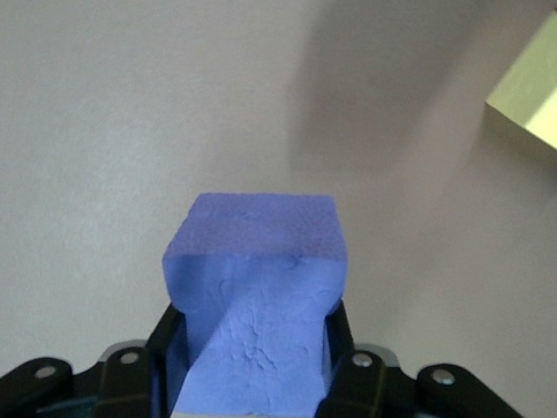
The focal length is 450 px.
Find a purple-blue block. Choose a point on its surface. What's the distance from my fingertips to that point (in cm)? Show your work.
Where the fingertips would meet: at (257, 335), depth: about 16.4 cm
Purple-blue block: at (254, 262), depth: about 13.5 cm
Ahead = object depth - fingertip depth = 13.5 - 16.4 = -2.9 cm
Right of the fingertips: about 0.1 cm
Down from the fingertips: about -3.3 cm
Distance = sqrt(ahead^2 + right^2 + down^2) = sqrt((-2.9)^2 + 0.1^2 + (-3.3)^2) = 4.4 cm
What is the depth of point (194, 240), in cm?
14.3
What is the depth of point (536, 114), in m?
0.209
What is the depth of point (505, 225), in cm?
30.0
